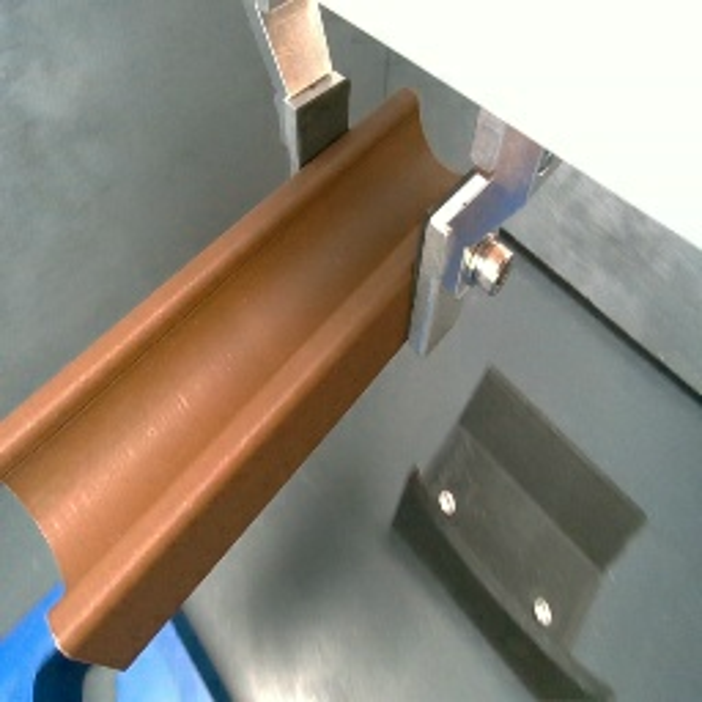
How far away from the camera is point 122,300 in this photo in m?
0.33

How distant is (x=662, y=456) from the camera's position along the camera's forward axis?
1.060 feet

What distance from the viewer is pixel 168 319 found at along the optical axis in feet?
0.38

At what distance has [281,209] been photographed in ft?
0.43

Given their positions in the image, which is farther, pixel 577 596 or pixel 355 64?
pixel 355 64

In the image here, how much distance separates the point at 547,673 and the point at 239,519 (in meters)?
0.20

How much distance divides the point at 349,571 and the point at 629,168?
0.848 ft

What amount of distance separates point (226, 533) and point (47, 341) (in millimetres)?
268

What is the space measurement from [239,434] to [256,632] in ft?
0.68

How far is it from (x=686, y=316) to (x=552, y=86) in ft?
1.18

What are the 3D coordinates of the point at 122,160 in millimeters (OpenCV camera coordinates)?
(-164, -108, 317)

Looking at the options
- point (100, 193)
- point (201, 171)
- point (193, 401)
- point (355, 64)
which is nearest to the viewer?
point (193, 401)

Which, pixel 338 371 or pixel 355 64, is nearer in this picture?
pixel 338 371

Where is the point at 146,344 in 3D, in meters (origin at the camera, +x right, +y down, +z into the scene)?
(-0.052, -0.002, 0.113)

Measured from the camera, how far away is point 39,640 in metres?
0.22

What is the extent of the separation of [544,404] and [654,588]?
0.11m

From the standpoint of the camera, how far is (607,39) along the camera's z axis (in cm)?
6.1

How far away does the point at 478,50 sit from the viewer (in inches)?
3.03

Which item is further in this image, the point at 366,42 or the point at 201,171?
the point at 366,42

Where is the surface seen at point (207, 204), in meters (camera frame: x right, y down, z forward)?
(-0.112, -0.093, 0.354)

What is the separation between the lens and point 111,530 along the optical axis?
0.10 metres

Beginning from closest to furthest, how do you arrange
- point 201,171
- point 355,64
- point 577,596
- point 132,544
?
1. point 132,544
2. point 577,596
3. point 201,171
4. point 355,64

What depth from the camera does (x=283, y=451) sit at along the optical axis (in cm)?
11.3
